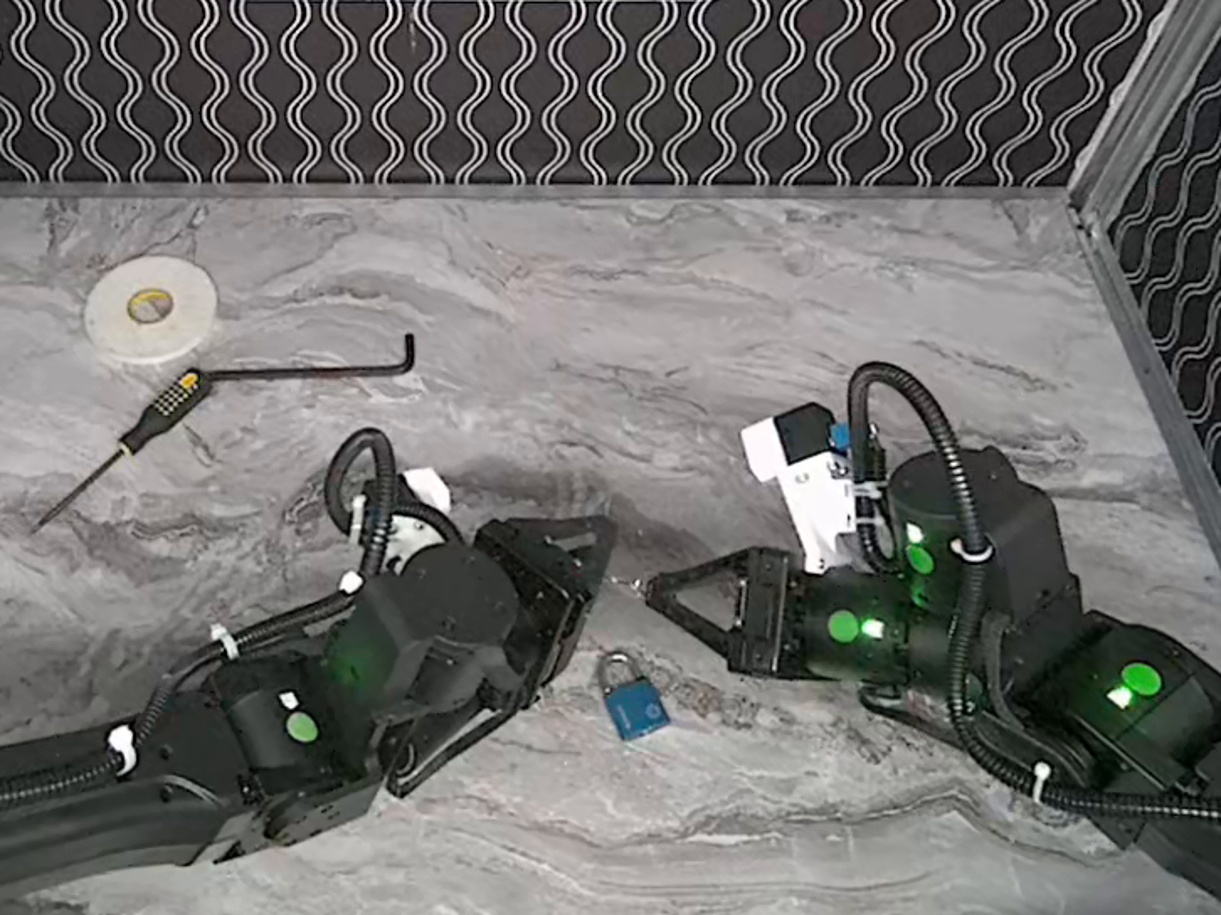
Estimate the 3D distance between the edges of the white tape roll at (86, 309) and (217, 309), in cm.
11.8
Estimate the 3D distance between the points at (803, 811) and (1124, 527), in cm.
36.7
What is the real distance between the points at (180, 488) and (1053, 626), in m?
0.66
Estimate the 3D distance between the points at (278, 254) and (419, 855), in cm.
55.2
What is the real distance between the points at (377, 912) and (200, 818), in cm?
34.7
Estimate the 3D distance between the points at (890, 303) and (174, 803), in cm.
84.5
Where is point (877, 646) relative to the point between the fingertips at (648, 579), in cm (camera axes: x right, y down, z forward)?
9.4, 1.1, -11.0
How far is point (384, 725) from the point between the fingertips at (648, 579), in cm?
21.7
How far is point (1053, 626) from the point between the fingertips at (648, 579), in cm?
22.4
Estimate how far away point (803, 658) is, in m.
0.65
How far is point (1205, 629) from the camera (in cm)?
94.4
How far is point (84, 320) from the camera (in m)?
1.12
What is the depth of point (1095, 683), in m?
0.54
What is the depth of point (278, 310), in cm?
113.4
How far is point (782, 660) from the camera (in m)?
0.64
